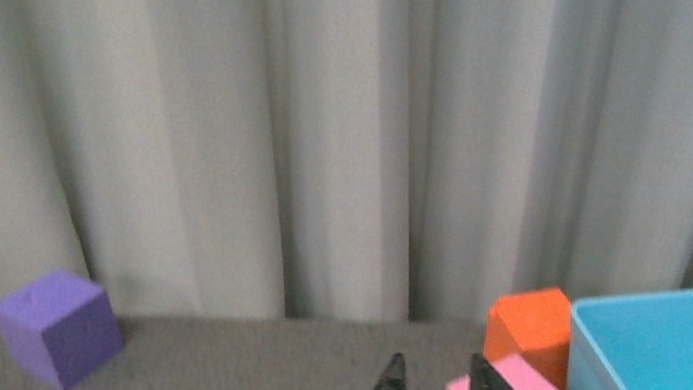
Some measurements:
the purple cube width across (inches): 3
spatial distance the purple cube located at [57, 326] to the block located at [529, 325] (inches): 13
